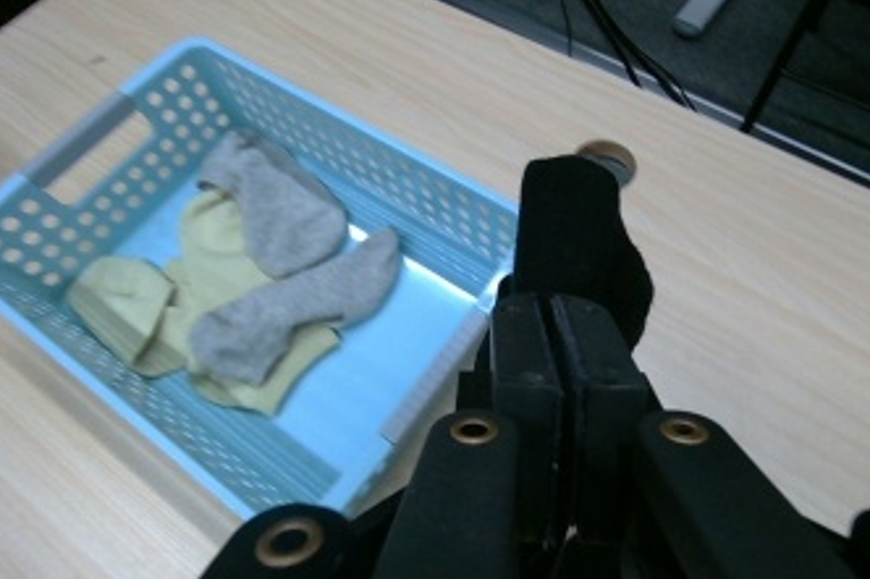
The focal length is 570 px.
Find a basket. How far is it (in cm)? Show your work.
Position in the image: (307, 457)
Endpoints: (116, 410), (356, 122)
Size in the image = sqrt((356 - 116)**2 + (410 - 122)**2) = 375 px
Real size ~ 21.0 cm
Depth = focal length * real size / size in the image = 570 * 21.0 / 375 = 31.9 cm
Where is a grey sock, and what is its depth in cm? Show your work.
Position in the image: (334, 292)
Endpoints: (201, 364), (399, 261)
Size in the image = sqrt((399 - 201)**2 + (364 - 261)**2) = 223 px
Real size ~ 14.1 cm
Depth = focal length * real size / size in the image = 570 * 14.1 / 223 = 36.0 cm
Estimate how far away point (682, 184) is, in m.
0.424
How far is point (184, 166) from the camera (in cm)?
43.3
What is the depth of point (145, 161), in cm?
40.5
